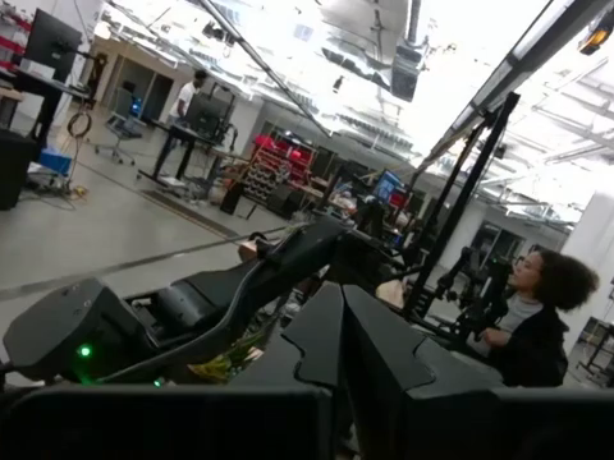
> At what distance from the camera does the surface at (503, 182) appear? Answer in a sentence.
Relative to the camera, the surface at (503, 182) sits at a depth of 5.15 metres.
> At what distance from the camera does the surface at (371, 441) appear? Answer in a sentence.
Relative to the camera, the surface at (371, 441) sits at a depth of 0.08 metres.
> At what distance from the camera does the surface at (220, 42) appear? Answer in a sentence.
Relative to the camera, the surface at (220, 42) sits at a depth of 5.57 metres.
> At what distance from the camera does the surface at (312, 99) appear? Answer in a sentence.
Relative to the camera, the surface at (312, 99) sits at a depth of 5.57 metres.
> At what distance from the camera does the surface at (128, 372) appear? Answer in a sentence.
Relative to the camera, the surface at (128, 372) sits at a depth of 0.31 metres.
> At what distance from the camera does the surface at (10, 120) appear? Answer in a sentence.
Relative to the camera, the surface at (10, 120) sits at a depth of 3.45 metres.
